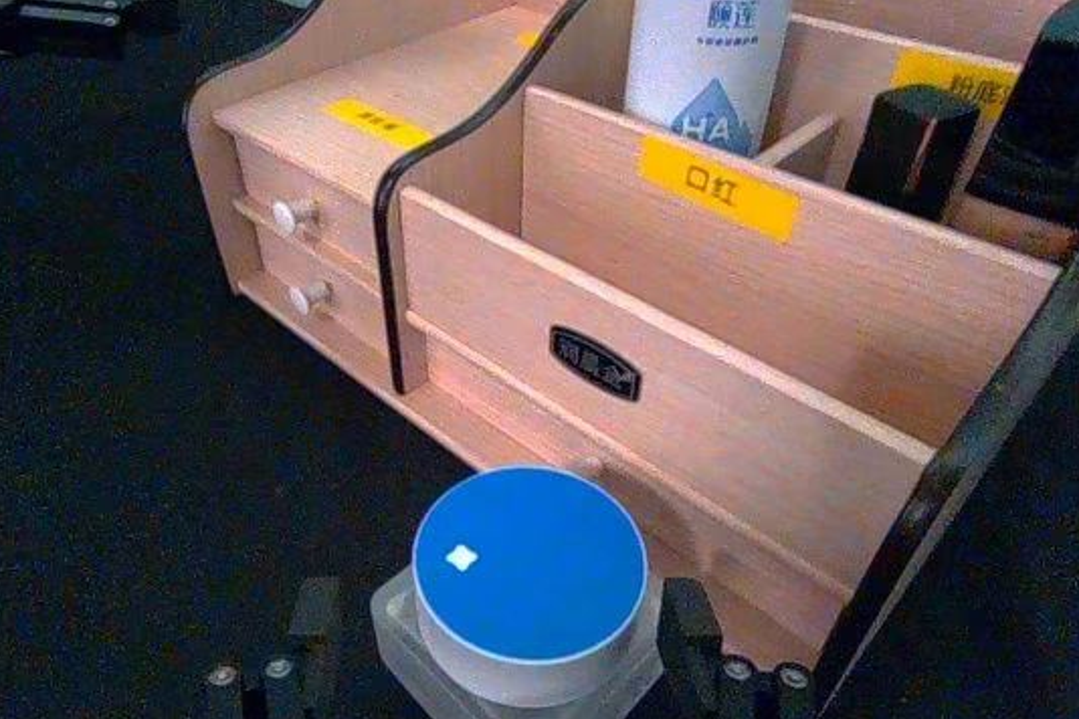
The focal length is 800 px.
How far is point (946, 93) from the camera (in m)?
0.207
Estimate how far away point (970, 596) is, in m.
0.231
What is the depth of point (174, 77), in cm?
55.2
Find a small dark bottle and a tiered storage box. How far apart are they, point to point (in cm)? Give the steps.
Small dark bottle: at (914, 148), depth ≈ 20.3 cm
Tiered storage box: at (692, 354), depth ≈ 18.6 cm
Difference in the image plane ≈ 8.2 cm
Depth difference = 20.3 − 18.6 = 1.7 cm
Distance = √(difference in the image plane² + depth difference²) = √(8.2² + 1.7²) = 8.4 cm
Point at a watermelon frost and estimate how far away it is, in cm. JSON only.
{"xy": [530, 566], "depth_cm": 18.1}
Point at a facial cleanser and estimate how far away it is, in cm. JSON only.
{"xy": [718, 9], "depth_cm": 21.3}
